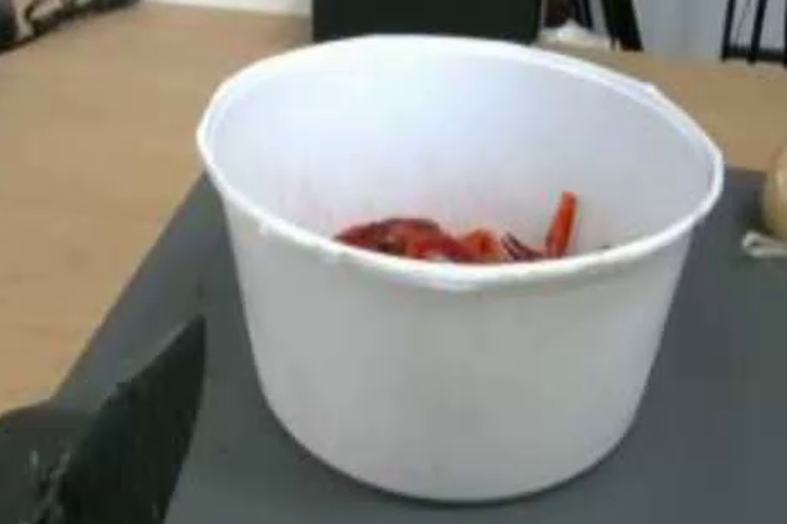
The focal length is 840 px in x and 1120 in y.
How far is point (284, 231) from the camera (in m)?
0.288
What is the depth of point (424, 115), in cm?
46.8
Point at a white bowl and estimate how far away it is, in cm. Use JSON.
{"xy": [434, 379], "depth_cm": 30.3}
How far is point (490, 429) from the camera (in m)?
0.318
